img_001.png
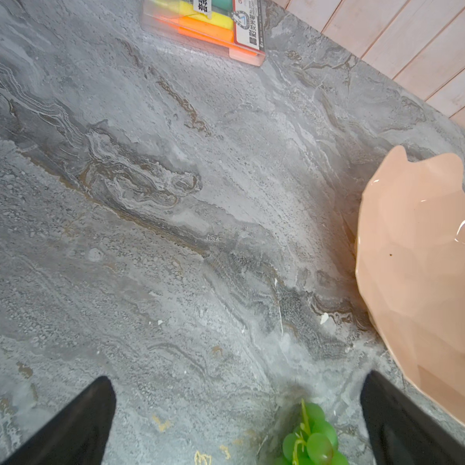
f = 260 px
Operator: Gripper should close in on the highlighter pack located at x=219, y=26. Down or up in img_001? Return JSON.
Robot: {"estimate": "up"}
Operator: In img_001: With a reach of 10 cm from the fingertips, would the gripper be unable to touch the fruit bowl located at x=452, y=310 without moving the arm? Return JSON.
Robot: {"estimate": true}
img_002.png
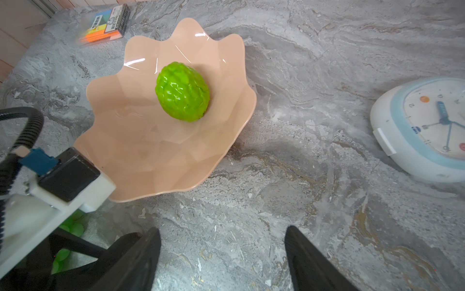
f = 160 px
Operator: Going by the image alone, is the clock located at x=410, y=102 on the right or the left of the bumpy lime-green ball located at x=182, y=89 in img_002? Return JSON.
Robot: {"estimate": "right"}
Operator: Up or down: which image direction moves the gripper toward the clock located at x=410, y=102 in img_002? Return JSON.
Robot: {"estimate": "up"}
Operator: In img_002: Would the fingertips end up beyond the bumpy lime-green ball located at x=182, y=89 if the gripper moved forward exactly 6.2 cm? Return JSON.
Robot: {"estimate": false}
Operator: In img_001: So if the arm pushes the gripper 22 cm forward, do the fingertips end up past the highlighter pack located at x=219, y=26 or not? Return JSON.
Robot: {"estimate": false}
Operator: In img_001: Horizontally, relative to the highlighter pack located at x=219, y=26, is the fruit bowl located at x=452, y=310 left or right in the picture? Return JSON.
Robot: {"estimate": "right"}
